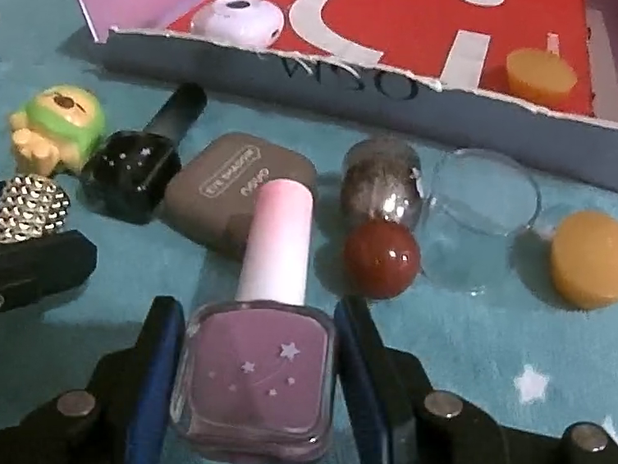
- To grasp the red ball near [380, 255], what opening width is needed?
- Roughly 0.024 metres.
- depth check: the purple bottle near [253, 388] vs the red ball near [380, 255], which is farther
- The red ball.
